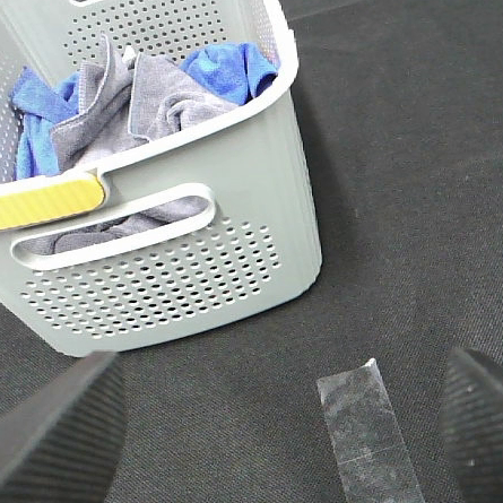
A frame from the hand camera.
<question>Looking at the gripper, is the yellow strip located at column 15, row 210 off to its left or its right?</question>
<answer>Left!</answer>
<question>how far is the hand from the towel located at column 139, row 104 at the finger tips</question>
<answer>Estimated at 39.1 centimeters.</answer>
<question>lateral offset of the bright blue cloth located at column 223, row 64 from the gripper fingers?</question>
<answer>Probably 4.8 centimeters to the left.</answer>
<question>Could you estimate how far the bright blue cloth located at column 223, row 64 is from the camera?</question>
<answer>Its depth is about 51.2 centimeters.</answer>
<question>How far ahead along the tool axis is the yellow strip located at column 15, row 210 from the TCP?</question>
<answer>Roughly 18.4 centimeters.</answer>
